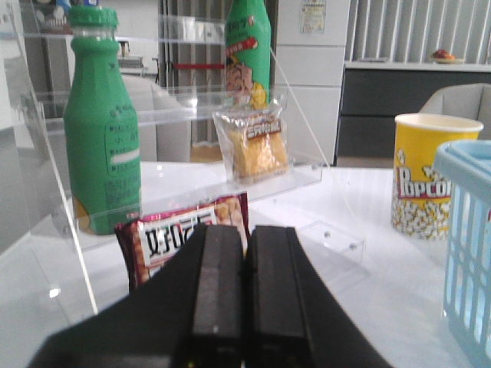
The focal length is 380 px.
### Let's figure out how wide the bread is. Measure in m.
0.087

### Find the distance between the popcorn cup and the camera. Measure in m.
0.554

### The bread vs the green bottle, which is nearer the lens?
green bottle

